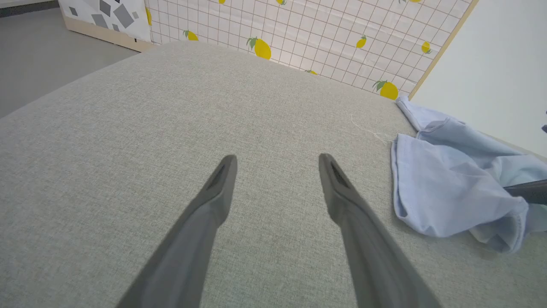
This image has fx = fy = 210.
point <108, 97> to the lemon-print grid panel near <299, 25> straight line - 78 centimetres
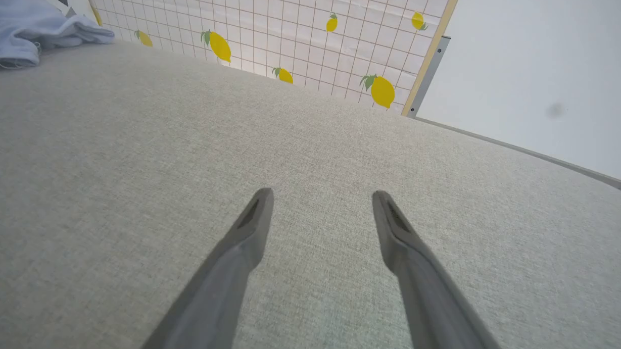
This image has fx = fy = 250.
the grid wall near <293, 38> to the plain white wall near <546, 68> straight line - 81 centimetres
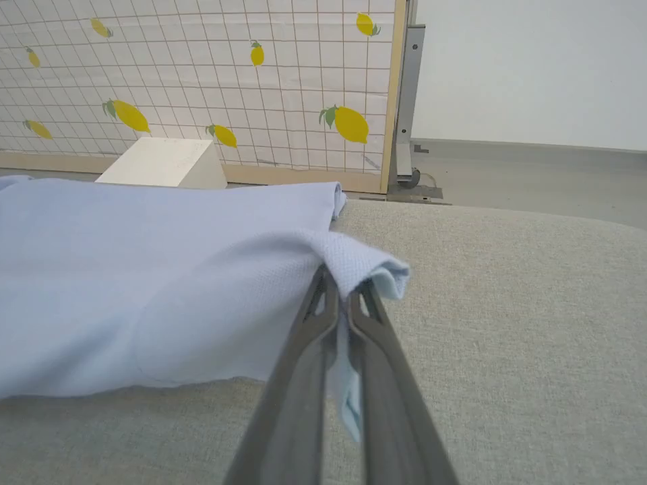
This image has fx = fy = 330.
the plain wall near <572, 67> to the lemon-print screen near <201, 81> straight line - 88 centimetres
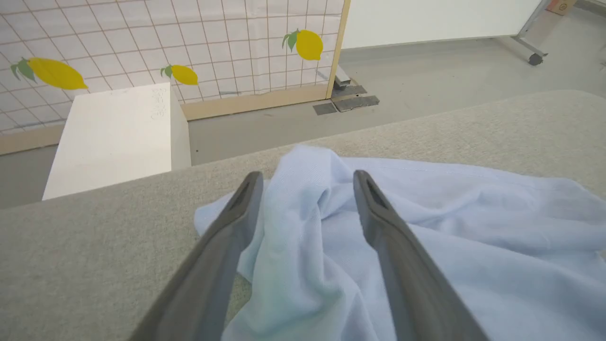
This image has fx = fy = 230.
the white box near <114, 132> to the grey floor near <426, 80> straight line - 106 centimetres
